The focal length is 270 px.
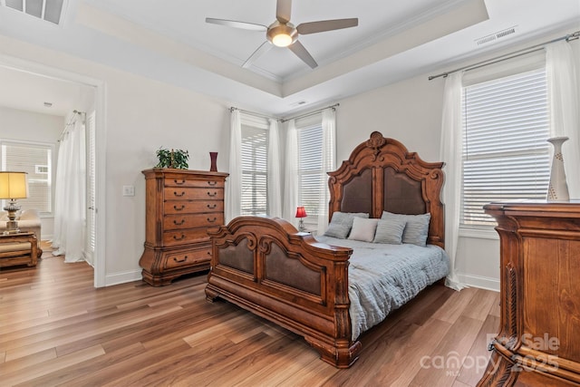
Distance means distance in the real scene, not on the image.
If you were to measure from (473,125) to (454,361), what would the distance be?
2.63 metres

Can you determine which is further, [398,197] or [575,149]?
[398,197]

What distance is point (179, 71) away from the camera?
355cm

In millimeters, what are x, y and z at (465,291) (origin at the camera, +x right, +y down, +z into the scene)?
(1985, 1108, 3092)

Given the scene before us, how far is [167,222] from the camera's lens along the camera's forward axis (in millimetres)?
3469

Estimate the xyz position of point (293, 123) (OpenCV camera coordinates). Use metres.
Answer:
(0.06, -1.33, 5.22)

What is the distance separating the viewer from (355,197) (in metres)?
4.17

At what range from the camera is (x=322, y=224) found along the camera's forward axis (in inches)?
184

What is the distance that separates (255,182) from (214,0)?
3.00 m

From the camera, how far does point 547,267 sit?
110 centimetres

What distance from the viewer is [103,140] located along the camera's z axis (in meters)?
3.41

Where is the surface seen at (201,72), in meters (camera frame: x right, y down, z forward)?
(-1.16, -1.59, 3.60)

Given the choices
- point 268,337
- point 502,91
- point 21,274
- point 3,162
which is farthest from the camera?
point 3,162

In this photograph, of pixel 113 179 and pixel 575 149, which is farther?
pixel 113 179

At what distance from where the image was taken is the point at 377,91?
13.5 feet

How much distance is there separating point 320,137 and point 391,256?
283 cm

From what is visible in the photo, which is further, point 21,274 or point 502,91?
point 21,274

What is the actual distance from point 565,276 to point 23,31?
447 centimetres

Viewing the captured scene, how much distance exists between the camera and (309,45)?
3.48 m

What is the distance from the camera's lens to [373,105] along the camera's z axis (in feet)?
13.6

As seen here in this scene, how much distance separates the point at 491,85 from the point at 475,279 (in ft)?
7.42

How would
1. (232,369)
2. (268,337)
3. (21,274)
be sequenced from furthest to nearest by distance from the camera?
(21,274) → (268,337) → (232,369)

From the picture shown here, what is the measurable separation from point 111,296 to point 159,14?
3072 millimetres
